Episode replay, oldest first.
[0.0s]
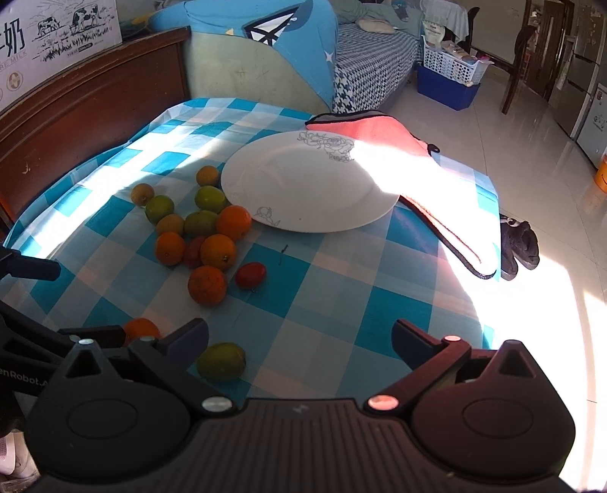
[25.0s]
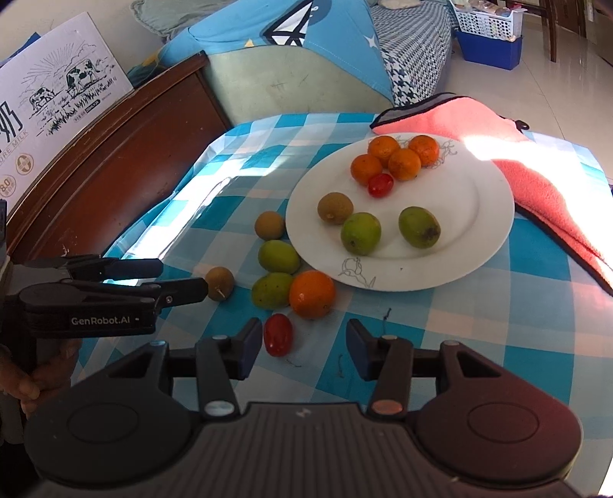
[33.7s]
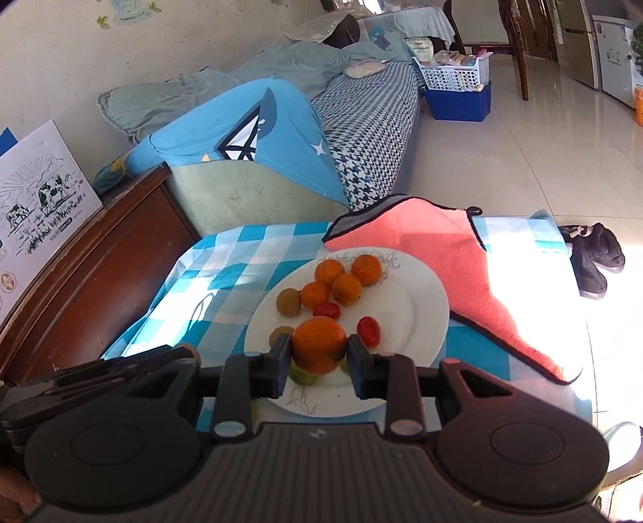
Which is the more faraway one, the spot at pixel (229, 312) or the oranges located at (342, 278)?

the spot at pixel (229, 312)

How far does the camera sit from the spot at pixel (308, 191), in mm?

~438 millimeters

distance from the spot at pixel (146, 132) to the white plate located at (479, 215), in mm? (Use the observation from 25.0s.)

~450 millimeters

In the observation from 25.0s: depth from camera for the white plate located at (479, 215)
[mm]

~192 millimeters

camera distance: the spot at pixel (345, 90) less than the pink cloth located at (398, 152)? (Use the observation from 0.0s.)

no

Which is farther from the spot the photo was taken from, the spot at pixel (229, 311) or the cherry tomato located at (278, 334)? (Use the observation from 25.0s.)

the spot at pixel (229, 311)

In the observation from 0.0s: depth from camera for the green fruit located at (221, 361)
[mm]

~169 millimeters

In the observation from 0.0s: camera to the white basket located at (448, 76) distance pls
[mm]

~1259 millimeters

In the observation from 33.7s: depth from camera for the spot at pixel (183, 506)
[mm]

~33 millimeters

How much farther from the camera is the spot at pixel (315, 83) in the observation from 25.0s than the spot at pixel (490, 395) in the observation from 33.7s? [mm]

313 millimeters

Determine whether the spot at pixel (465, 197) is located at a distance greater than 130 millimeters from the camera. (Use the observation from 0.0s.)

yes

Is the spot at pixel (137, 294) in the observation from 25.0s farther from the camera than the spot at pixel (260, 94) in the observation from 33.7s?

no

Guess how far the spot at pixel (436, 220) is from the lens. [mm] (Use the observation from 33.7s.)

~313 millimeters

